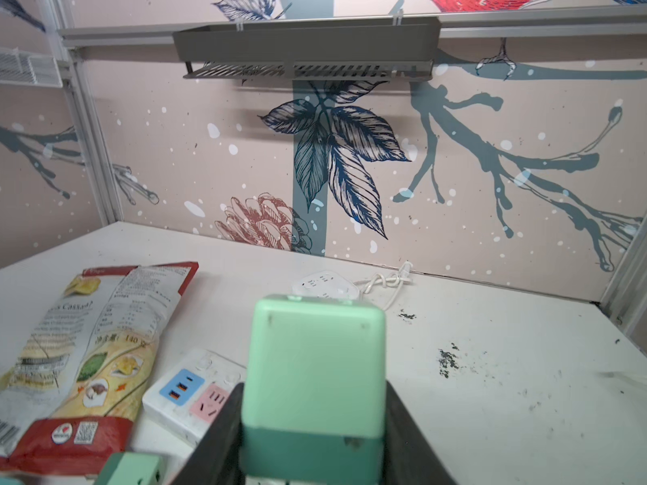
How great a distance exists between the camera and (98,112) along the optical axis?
678 mm

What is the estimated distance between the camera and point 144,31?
1.750ft

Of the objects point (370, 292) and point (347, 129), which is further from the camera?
point (347, 129)

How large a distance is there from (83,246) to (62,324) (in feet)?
1.211

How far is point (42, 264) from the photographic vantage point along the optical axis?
532 mm

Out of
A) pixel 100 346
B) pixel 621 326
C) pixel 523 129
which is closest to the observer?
pixel 100 346

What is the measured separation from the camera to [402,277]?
1.735 feet

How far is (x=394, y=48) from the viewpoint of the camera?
0.352m

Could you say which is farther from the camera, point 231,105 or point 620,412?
point 231,105

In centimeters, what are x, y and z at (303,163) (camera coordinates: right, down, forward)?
(-4.5, -16.6, 61.0)

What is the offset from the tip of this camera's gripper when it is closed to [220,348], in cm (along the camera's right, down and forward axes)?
(-14.0, 9.0, 28.4)

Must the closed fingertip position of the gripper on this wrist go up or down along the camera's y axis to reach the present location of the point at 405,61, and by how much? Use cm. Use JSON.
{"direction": "up", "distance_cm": 27.2}

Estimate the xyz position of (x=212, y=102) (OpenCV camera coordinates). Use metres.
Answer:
(-0.253, -0.301, 0.606)

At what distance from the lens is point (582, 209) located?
509 millimetres

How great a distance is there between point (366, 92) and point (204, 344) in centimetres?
50.3

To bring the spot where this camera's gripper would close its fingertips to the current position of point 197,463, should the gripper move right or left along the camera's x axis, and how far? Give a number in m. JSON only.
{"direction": "left", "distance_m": 0.023}

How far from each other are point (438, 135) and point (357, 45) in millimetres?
247

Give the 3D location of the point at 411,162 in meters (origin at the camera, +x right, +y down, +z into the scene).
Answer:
(0.175, -0.151, 0.556)

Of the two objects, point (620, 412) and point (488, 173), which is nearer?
point (620, 412)

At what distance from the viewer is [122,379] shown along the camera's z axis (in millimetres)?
284

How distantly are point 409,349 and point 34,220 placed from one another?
2.799 ft

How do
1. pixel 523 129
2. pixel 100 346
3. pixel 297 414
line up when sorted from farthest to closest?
pixel 523 129 → pixel 100 346 → pixel 297 414

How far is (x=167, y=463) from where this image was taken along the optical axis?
25.5 cm

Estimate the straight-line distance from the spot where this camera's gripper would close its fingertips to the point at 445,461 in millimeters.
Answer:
268

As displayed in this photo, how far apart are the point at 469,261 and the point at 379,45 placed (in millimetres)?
437

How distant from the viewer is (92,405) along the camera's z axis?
0.863ft

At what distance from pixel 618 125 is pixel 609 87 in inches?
2.27
